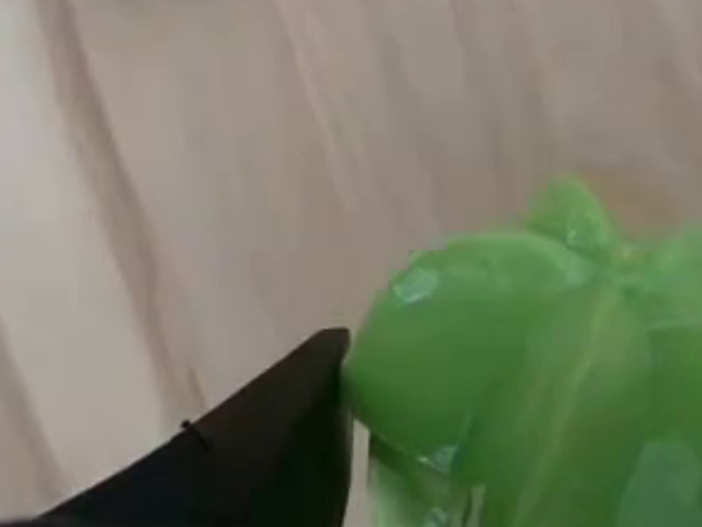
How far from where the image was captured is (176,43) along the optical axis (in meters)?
0.174

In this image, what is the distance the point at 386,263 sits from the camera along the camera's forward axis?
16.9 centimetres

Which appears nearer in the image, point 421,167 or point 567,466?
point 567,466

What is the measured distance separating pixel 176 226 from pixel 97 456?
0.064 meters

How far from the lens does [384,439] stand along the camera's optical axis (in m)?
0.090

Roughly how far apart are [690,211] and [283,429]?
0.333 feet

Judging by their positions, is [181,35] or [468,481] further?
[181,35]

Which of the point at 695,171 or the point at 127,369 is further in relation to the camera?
the point at 127,369

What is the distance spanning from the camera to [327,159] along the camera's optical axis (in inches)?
6.62

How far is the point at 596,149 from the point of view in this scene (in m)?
0.148

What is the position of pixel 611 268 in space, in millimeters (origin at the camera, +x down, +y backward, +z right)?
(1, -82, 28)

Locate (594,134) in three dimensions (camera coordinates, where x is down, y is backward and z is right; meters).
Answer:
(-0.025, -0.148, 0.047)

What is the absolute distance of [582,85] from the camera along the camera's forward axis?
147 millimetres

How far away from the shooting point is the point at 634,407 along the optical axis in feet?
0.249

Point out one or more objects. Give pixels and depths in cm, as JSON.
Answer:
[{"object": "light green toy vegetable", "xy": [572, 392], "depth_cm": 7.5}]

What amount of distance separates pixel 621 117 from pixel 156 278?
0.109 meters

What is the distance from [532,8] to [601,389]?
9.4 cm

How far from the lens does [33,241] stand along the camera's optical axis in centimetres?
19.8
